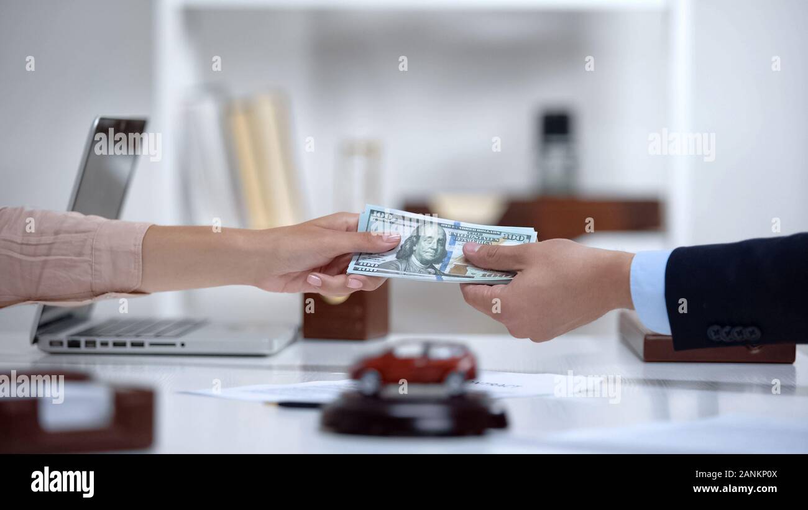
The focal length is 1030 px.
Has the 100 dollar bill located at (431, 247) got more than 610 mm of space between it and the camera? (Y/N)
Y.
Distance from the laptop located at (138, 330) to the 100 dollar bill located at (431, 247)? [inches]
11.4 in.
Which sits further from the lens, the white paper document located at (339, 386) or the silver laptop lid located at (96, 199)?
The silver laptop lid.
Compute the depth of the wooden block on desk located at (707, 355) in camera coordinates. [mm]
882 mm.
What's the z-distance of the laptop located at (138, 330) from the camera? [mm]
947 mm.
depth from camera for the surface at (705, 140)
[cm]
140.7 cm.
